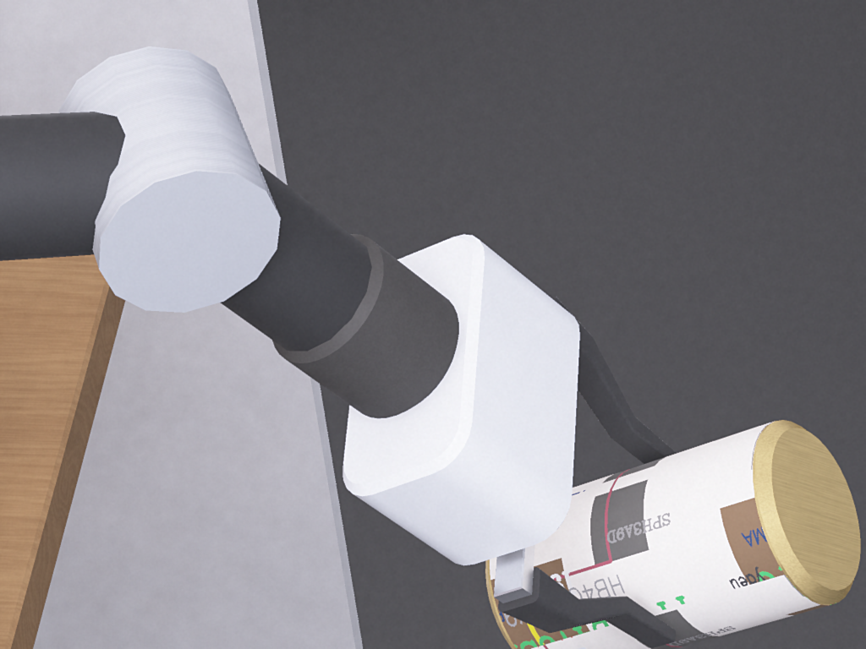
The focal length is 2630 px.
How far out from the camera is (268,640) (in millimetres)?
1873

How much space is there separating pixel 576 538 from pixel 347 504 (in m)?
1.40

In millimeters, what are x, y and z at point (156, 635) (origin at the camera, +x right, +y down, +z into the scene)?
(-198, 222, 1883)

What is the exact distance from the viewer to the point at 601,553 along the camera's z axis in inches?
36.20

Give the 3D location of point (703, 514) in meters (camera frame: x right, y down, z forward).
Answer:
(0.092, 0.065, 0.897)

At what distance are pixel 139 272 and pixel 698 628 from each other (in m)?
0.27

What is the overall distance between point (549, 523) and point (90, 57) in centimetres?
71.5

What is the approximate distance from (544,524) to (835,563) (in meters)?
0.12

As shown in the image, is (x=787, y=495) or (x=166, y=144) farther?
(x=787, y=495)

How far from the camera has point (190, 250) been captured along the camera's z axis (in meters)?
0.76

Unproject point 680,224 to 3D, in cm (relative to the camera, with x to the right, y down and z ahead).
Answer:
(23.7, -9.6, 252.5)

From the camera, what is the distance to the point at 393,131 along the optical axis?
2650mm

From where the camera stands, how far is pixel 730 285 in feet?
8.08

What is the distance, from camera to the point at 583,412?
2.37 m

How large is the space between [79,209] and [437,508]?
0.16 metres

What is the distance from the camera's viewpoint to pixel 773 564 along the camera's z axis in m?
0.89

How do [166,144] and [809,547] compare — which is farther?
[809,547]

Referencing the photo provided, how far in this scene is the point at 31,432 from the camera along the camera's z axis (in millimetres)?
1143

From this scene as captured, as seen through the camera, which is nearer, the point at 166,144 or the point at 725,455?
the point at 166,144

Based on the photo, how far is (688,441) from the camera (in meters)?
2.33

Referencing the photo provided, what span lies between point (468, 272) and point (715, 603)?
0.496ft
